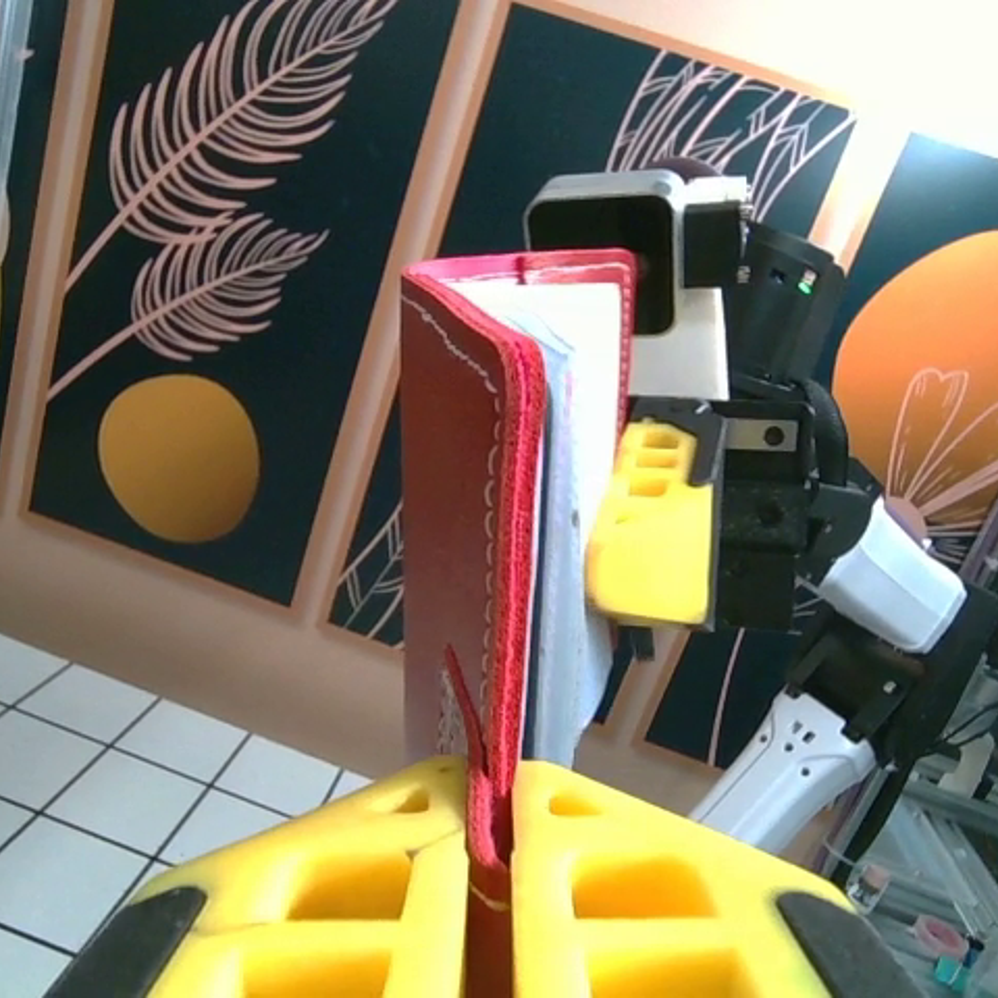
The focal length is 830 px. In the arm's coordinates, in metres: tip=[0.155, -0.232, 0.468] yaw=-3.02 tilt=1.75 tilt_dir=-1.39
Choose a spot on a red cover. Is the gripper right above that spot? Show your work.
Red cover: at (460, 608)
Spot straight below the gripper: (488, 803)
Offset right in the image ≈ -0.009 m
Offset up in the image ≈ 0.014 m
Image right, in the arm's axes = (cos(yaw), sin(yaw)) = (cos(-3.02), sin(-3.02)) = (-0.993, -0.121)
Image up, in the arm's axes = (-sin(yaw), cos(yaw)) = (0.121, -0.993)
Move = offset right × image right + offset up × image up = -0.009 × (-0.993, -0.121) + 0.014 × (0.121, -0.993) = (0.011, -0.013) m
Goal = tip + move = (0.155, -0.232) + (0.011, -0.013) = (0.166, -0.245) m
Distance to move = √(0.011² + (-0.013)²) = 0.017 m
Lined up (within 0.02 m)? 0.017 < 0.02, so yes
